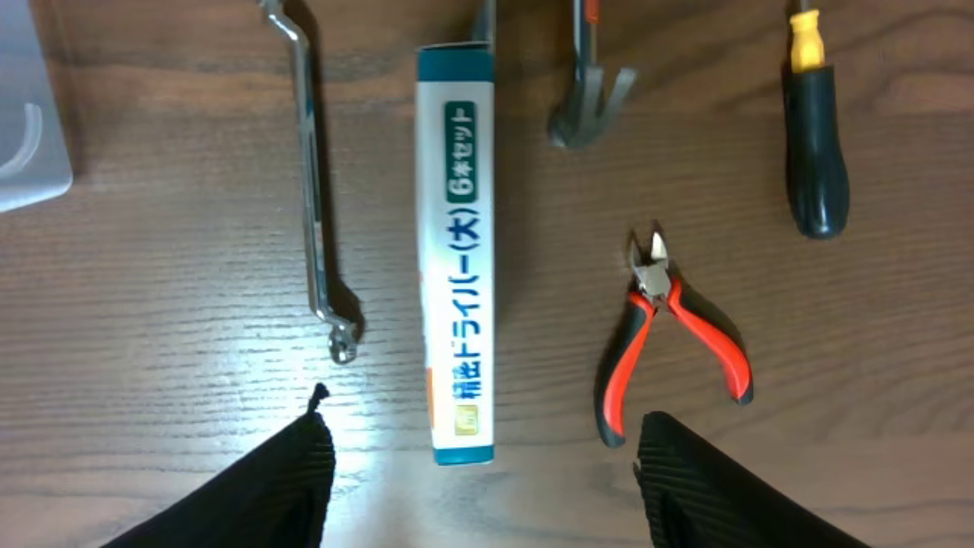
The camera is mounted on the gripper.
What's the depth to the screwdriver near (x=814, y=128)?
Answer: ~21.3 cm
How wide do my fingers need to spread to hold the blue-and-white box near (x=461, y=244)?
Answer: ~2.2 cm
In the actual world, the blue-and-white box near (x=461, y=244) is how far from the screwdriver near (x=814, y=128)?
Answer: ~17.4 cm
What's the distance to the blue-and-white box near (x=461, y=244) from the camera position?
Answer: ~14.7 cm
